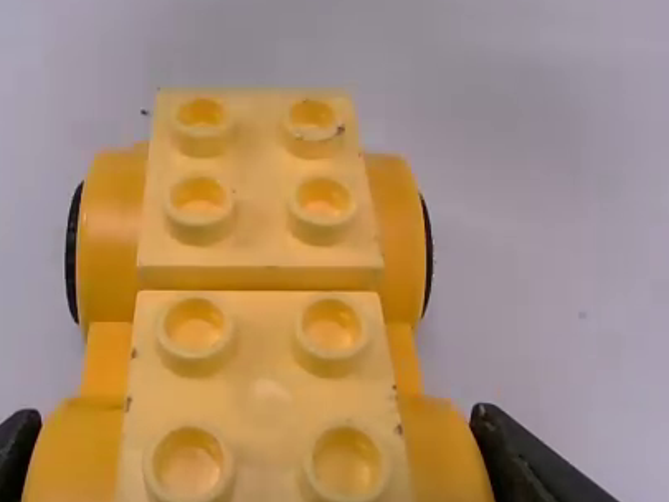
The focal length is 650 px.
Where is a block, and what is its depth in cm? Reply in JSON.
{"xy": [265, 479], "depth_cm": 7.0}
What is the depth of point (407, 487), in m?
0.070
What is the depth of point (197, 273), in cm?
8.7
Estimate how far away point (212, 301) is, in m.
0.082
